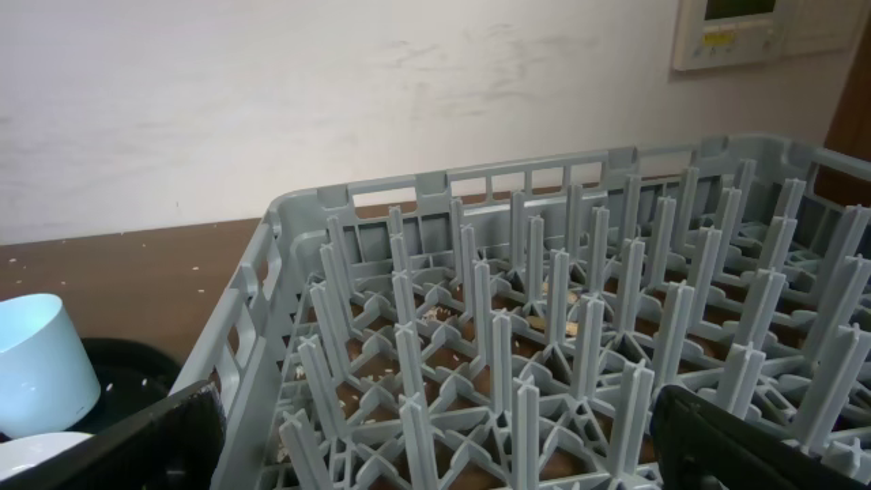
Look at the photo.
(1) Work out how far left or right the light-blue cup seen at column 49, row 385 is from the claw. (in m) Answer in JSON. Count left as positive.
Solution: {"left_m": 0.265}
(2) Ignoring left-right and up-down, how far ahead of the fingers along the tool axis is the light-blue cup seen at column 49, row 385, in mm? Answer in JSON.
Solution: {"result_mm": 161}
